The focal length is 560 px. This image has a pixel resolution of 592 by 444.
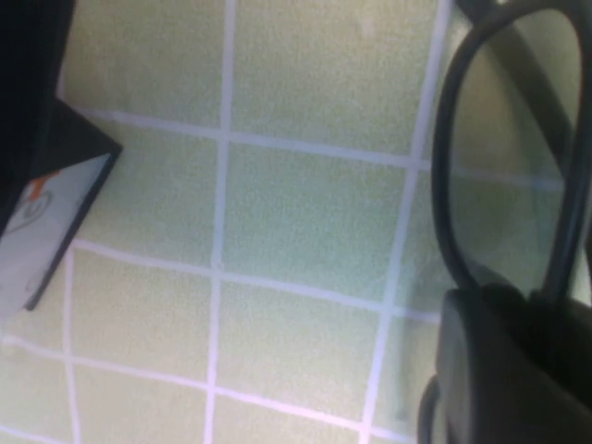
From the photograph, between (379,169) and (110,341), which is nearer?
(379,169)

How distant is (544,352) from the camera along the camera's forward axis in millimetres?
111

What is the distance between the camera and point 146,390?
176 mm

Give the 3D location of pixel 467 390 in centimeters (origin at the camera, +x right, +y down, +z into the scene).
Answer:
(2.5, 2.2, 8.0)

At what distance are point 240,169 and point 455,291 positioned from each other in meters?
0.062

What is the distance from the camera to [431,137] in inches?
5.10

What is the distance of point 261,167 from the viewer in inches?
5.61

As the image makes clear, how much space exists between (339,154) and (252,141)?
0.074 feet

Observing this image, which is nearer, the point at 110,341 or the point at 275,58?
the point at 275,58

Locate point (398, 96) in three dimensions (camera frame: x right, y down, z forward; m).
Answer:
(0.024, -0.031, 0.128)

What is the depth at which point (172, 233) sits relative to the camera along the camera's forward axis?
0.155 m

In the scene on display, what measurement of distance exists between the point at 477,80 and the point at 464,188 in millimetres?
24

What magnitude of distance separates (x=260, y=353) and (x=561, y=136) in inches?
3.76

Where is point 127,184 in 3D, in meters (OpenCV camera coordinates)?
(-0.046, -0.014, 0.154)

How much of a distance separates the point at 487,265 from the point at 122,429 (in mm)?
126

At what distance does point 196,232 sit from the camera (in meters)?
0.153

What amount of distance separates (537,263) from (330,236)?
49 mm

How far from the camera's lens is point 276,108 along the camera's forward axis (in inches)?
5.37

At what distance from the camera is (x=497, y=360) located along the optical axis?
3.43 inches

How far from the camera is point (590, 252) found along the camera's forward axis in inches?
4.84

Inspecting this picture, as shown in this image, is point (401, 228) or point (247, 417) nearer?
point (401, 228)

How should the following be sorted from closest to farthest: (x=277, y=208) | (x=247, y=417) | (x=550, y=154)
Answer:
(x=550, y=154) → (x=277, y=208) → (x=247, y=417)

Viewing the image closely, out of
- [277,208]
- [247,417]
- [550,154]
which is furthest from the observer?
[247,417]
